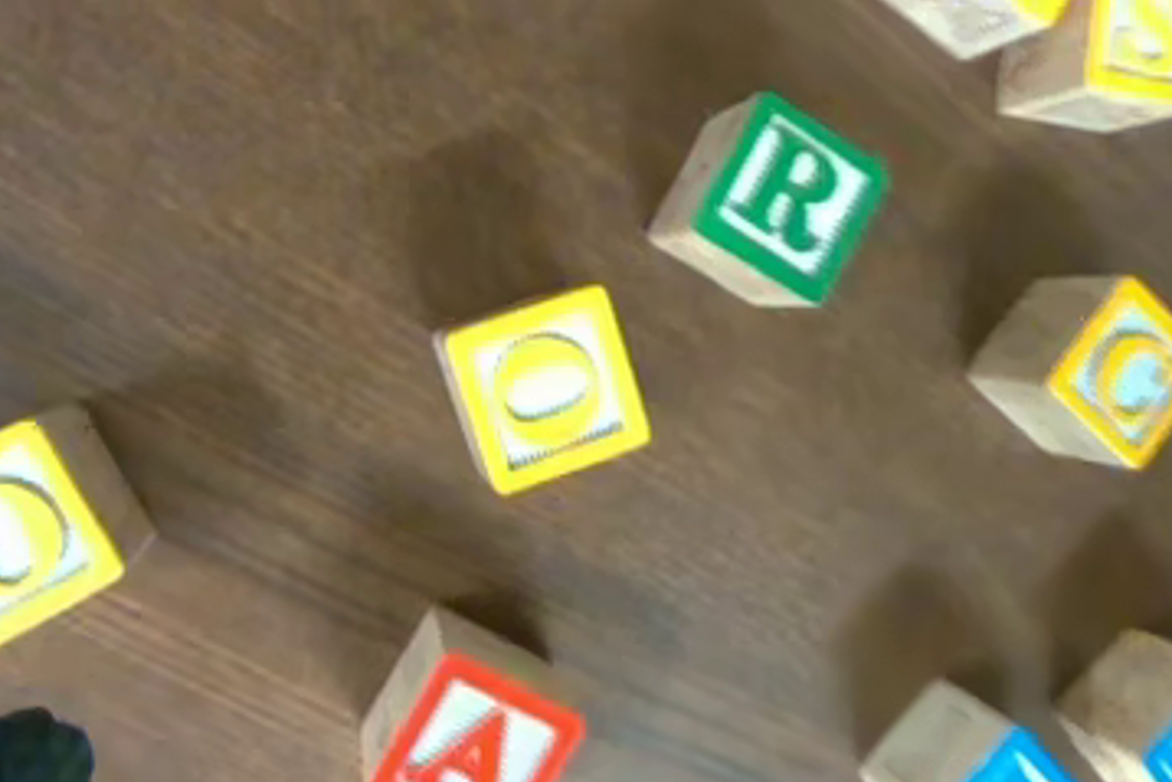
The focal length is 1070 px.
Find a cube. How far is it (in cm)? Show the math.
Pixel: (1095, 368)
Endpoints: (1021, 302), (1167, 434)
Apparent size = sqrt((1167 - 1021)**2 + (434 - 302)**2) = 197 px
Physical size ~ 4.1 cm
Depth = focal length * physical size / apparent size = 1070 * 4.1 / 197 = 22.3 cm
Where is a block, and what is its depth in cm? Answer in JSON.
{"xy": [11, 528], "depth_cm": 17.0}
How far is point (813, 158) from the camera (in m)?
0.198
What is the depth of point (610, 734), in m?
0.229
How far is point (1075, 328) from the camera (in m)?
0.218
